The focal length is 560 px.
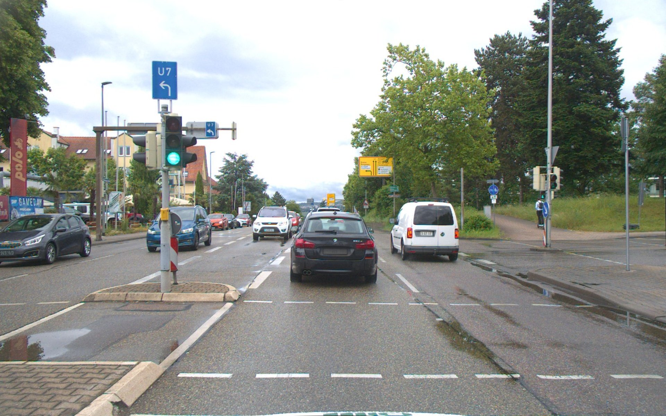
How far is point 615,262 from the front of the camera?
15672 mm

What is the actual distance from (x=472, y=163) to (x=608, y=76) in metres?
15.3

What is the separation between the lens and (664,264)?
47.2ft

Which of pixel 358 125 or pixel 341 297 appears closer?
pixel 341 297

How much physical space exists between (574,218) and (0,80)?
1315 inches

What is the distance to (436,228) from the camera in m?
16.7

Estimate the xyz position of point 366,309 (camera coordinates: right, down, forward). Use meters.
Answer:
(0.43, 1.54, 8.65)

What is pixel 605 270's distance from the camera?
1330 cm

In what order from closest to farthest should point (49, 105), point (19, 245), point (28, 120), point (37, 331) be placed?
point (37, 331) → point (19, 245) → point (28, 120) → point (49, 105)

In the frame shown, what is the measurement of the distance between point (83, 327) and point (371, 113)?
37.5 meters

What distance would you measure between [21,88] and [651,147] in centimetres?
4594

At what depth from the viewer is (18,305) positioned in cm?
907

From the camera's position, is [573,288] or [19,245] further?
[19,245]

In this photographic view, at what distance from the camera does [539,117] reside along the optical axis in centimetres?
4560

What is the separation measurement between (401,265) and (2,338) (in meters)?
10.8

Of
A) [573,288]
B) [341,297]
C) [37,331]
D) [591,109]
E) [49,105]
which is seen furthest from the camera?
[591,109]

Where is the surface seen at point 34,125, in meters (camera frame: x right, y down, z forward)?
(-15.84, -3.92, 29.20)

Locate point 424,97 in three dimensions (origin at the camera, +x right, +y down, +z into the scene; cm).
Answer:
(622, -734, 4040)

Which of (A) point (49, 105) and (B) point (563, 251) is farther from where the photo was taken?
(A) point (49, 105)

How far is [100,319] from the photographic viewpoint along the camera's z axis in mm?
7743

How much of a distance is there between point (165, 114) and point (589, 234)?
2937cm

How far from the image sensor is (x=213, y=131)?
95.3 ft

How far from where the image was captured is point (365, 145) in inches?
1825
